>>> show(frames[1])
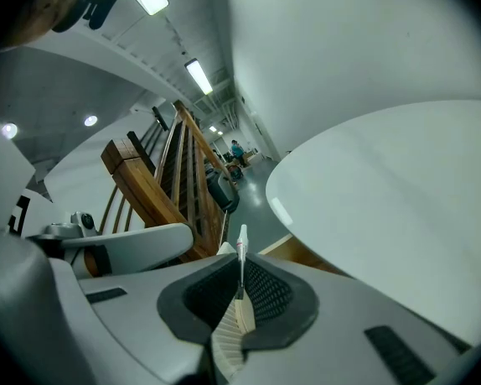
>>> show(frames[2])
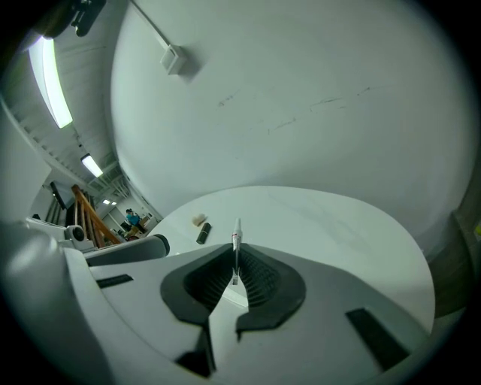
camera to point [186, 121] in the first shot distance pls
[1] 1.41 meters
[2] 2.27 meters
[2]
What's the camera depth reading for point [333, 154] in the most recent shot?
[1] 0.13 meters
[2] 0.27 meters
[2]
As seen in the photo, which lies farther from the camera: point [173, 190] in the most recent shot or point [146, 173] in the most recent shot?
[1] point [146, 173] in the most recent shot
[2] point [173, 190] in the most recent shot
[1]
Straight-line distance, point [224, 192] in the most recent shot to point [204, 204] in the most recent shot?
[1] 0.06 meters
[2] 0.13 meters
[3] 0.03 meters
[2]
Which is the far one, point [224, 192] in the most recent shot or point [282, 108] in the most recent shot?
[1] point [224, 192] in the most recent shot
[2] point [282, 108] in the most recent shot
[1]
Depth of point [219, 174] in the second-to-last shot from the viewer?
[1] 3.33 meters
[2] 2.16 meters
[2]
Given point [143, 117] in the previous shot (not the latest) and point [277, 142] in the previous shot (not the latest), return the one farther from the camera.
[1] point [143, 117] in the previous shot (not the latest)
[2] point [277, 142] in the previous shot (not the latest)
[1]
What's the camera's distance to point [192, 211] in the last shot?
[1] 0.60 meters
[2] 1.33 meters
[1]
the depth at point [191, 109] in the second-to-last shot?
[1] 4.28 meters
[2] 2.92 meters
[2]
